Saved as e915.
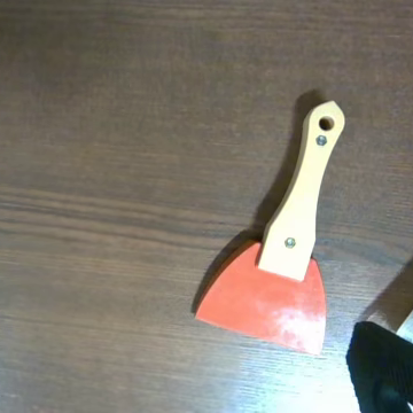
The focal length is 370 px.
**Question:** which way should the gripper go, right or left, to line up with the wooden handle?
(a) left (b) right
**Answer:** (b)

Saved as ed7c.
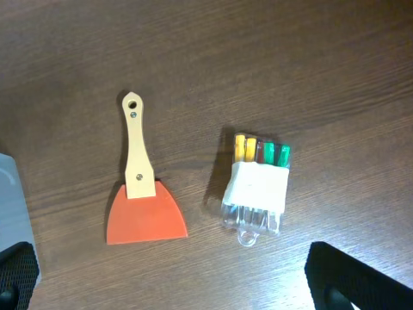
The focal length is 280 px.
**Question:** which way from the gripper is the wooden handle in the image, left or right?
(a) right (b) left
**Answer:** (b)

